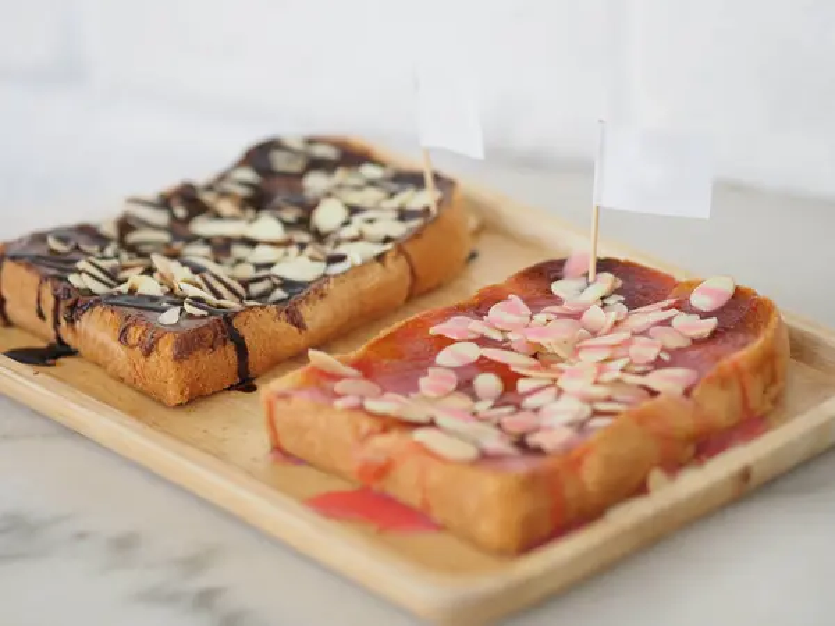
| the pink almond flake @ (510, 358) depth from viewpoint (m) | 0.543 |
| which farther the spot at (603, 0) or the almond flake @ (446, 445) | spot at (603, 0) |
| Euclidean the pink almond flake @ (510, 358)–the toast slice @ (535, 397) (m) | 0.021 |
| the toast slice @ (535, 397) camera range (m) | 0.525 |
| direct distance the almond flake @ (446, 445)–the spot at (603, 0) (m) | 0.298 |
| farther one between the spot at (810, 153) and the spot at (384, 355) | spot at (810, 153) |
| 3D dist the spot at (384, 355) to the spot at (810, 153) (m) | 0.238 |
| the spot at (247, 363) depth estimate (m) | 0.590 |
